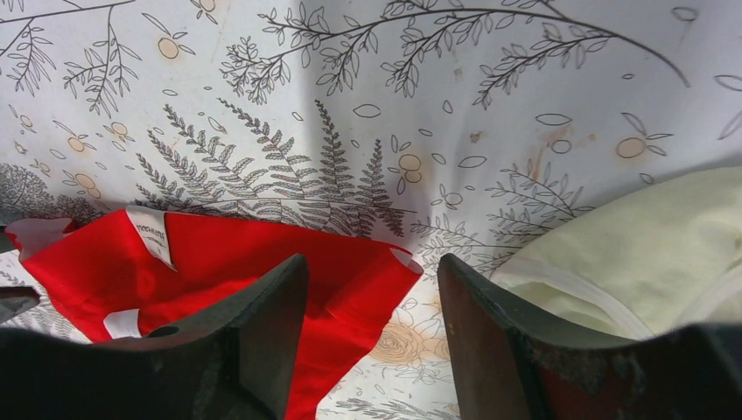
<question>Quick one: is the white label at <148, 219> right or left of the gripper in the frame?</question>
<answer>left</answer>
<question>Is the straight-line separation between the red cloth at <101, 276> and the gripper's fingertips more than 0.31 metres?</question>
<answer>no</answer>
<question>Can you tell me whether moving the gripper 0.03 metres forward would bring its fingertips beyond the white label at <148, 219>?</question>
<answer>no</answer>
